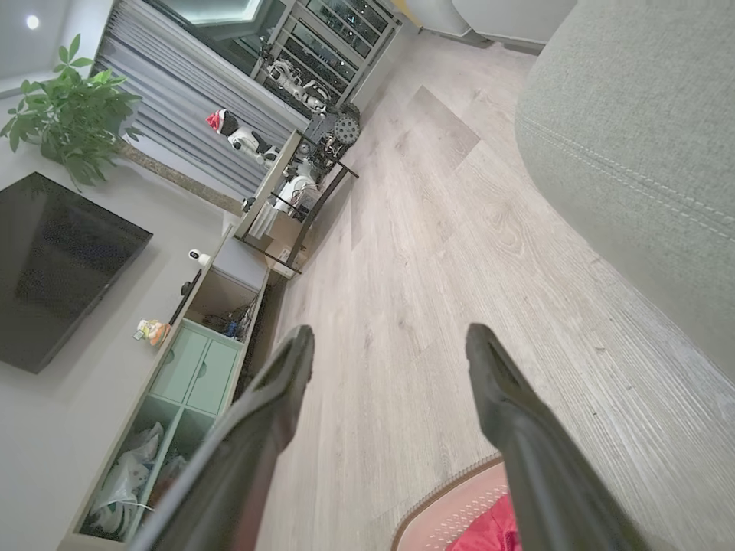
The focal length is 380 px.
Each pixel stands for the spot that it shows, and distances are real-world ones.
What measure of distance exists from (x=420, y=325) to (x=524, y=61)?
982 mm

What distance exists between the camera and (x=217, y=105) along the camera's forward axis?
11.390ft

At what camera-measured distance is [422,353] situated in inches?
37.70

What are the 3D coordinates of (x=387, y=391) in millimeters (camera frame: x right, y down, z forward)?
(53, 306, 1007)

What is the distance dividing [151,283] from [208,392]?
1.06 meters

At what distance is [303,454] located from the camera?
1236 millimetres

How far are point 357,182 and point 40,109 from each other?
2.50 meters

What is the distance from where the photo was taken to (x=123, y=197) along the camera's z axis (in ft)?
9.40

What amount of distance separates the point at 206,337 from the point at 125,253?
105.5 centimetres

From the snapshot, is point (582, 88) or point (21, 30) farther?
point (21, 30)

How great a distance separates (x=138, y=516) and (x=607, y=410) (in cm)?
154.3

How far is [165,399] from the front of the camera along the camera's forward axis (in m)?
1.60

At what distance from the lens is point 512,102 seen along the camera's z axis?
1206 millimetres

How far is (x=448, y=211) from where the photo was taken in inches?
47.93

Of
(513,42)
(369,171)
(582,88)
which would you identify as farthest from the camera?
(369,171)

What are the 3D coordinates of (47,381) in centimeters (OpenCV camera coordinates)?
(-143.4, 47.7, 175.5)

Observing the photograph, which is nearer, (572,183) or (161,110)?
(572,183)

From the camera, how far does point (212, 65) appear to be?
3344 mm

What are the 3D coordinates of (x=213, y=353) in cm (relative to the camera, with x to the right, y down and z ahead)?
(-73.4, 37.9, 187.5)

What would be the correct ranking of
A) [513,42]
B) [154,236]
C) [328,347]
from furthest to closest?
[154,236], [328,347], [513,42]

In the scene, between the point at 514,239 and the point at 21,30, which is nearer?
the point at 514,239

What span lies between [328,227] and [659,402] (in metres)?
2.15

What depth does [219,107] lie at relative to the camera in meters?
3.48
